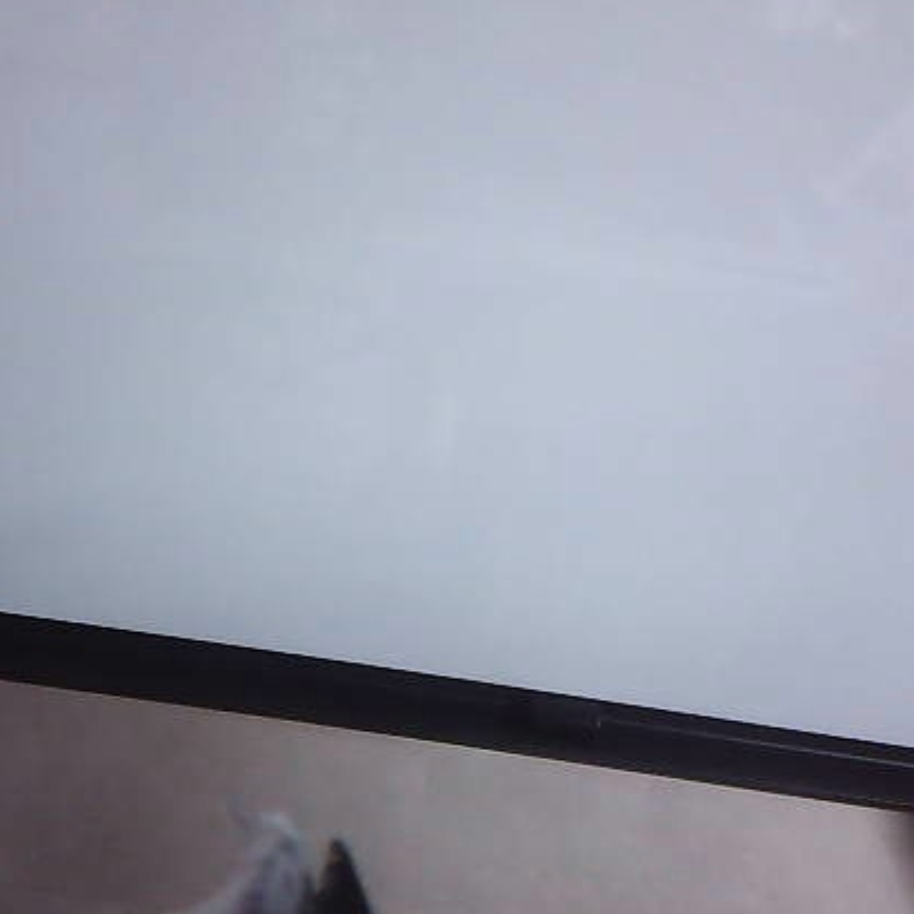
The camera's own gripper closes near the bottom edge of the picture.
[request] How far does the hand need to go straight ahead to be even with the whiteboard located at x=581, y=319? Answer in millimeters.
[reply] 292 millimeters or so.
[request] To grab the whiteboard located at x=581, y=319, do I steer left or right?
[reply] Going by the photo, right.
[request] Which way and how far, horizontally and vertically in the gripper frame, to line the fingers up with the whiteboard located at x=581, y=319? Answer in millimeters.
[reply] Move 72 millimeters right and 51 millimeters down.
